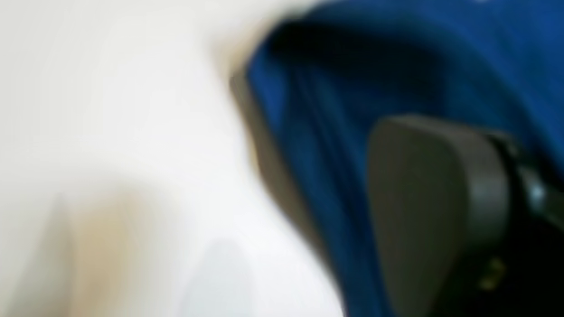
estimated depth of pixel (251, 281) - 6.6 in.
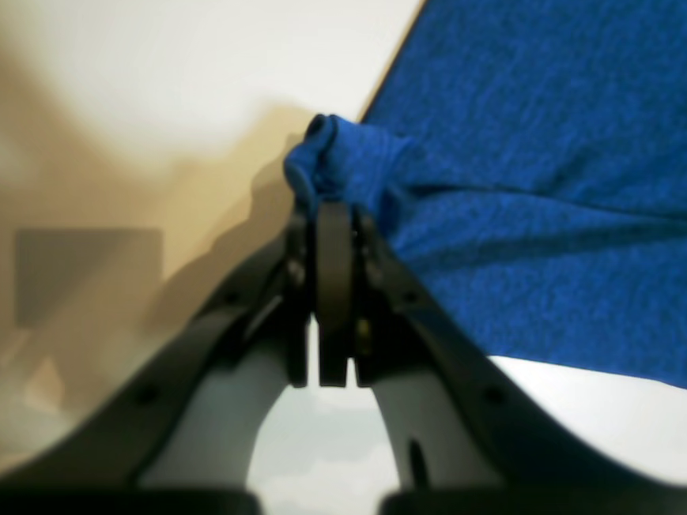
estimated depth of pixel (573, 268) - 6.4 in.
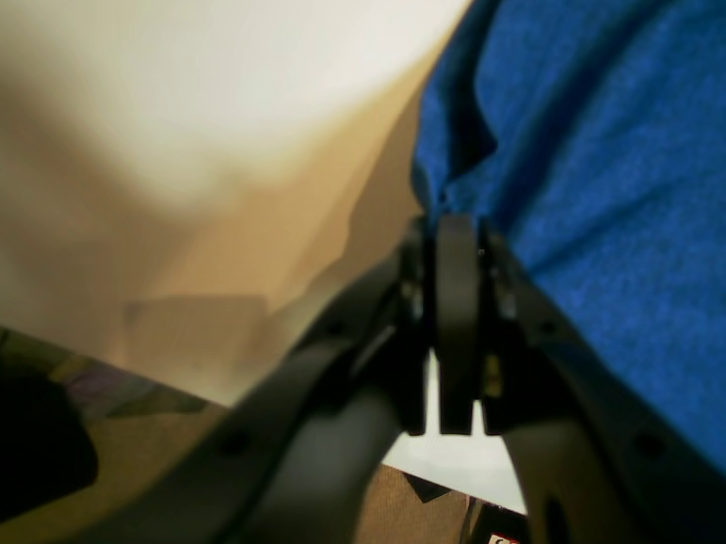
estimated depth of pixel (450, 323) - 3.9 in.
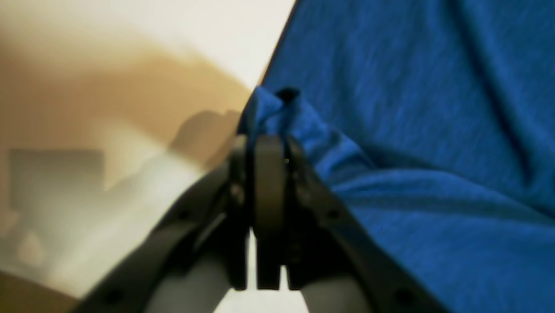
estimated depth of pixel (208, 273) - 3.3 in.
